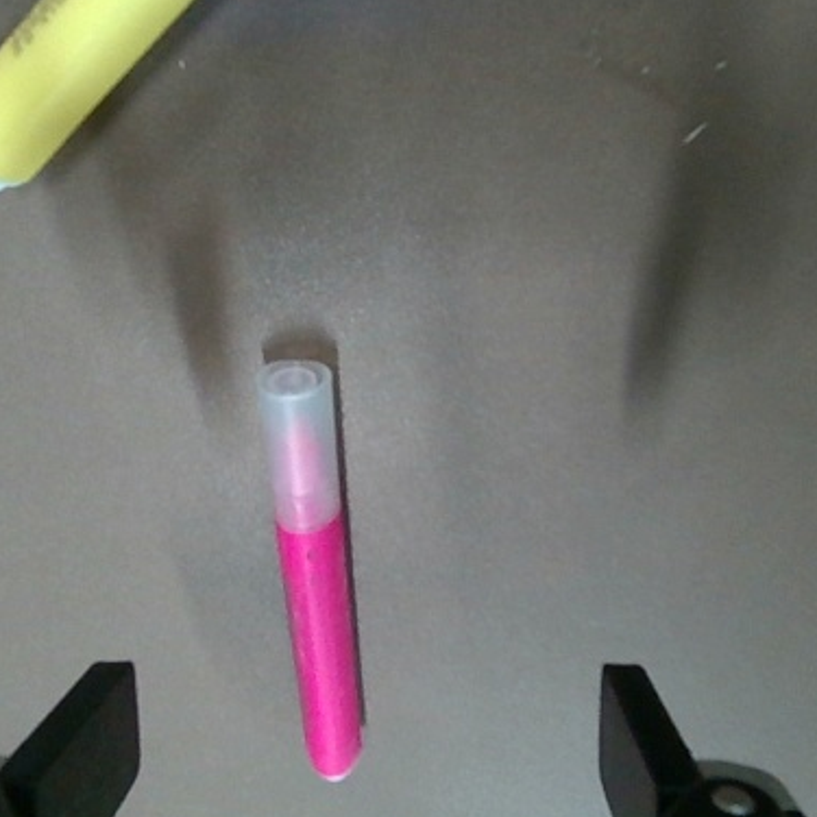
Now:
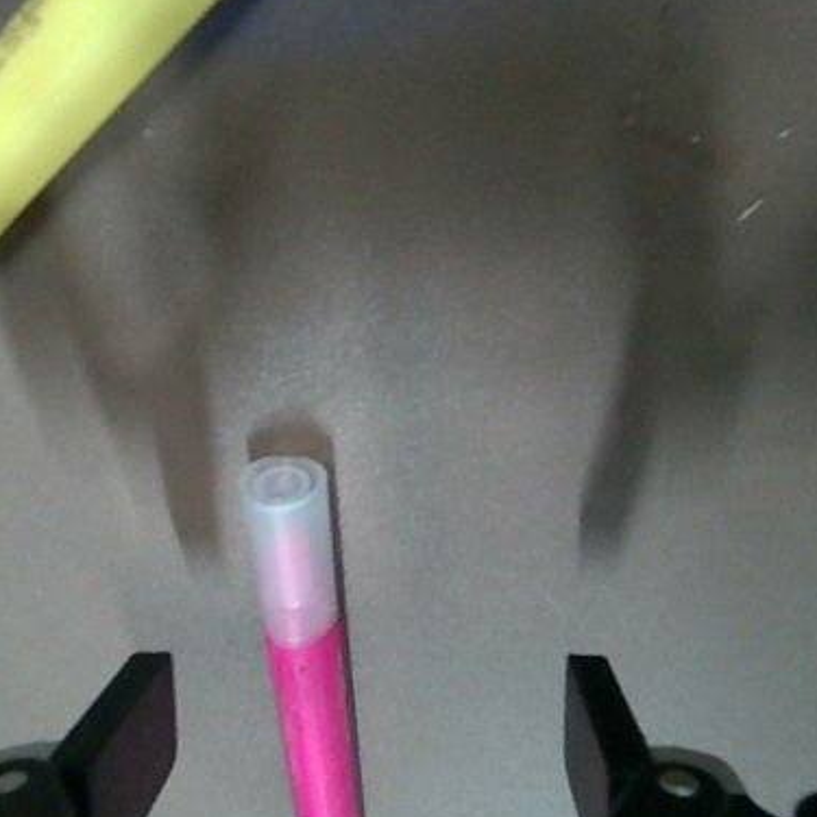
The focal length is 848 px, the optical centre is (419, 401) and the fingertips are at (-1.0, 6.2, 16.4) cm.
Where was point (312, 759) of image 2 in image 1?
[317, 647]
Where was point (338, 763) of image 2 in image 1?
[341, 654]
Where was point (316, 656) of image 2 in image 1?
[322, 543]
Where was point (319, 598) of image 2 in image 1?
[324, 486]
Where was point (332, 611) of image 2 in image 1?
[336, 501]
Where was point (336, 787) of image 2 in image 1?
[338, 678]
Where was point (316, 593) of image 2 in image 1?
[322, 482]
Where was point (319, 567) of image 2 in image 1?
[324, 457]
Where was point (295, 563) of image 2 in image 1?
[303, 451]
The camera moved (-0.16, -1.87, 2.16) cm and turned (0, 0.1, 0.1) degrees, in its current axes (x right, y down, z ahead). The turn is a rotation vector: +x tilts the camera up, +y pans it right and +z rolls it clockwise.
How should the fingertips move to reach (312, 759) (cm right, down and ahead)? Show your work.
Match in image 1: (317, 647)
Lens distortion: small
Corrected for the turn = (317, 647) rotated by (0, -0.1, -0.1) degrees = (316, 647)
Disparity in y = 647 − 759 = -112 px
Pixels from centre = 647 − 401 = 246 px
Depth = (focal length × move down − pixels from centre × move ahead) ÷ disparity = (848 × (-1.87) − 246 × 2.16) ÷ (-112) = (-1585.76 − 531.36) ÷ (-112) = -2117.12 ÷ (-112) = 18.9 cm
Right of the camera = (x − centre x) × depth ÷ focal length = (312 − 419) × 18.9 ÷ 848 = -2.4 cm
Down from the camera = (y − centre y) × depth ÷ focal length = (759 − 401) × 18.9 ÷ 848 = 8.0 cm
Offset = (right, down, depth) − fingertips = (-2.4, 8.0, 18.9) − (-1.0, 6.2, 16.4) = (-1.4, 1.8, 2.5) cm
Between the fingers? no
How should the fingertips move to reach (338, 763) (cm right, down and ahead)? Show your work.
Match in image 1: (341, 654)
Lens distortion: small
Corrected for the turn = (341, 654) rotated by (0, -0.1, -0.1) degrees = (340, 654)
Disparity in y = 654 − 763 = -109 px
Pixels from centre = 654 − 401 = 253 px
Depth = (focal length × move down − pixels from centre × move ahead) ÷ disparity = (848 × (-1.87) − 253 × 2.16) ÷ (-109) = (-1585.76 − 546.48) ÷ (-109) = -2132.24 ÷ (-109) = 19.6 cm
Right of the camera = (x − centre x) × depth ÷ focal length = (338 − 419) × 19.6 ÷ 848 = -1.9 cm
Down from the camera = (y − centre y) × depth ÷ focal length = (763 − 401) × 19.6 ÷ 848 = 8.4 cm
Offset = (right, down, depth) − fingertips = (-1.9, 8.4, 19.6) − (-1.0, 6.2, 16.4) = (-0.9, 2.2, 3.2) cm
Between the fingers? no
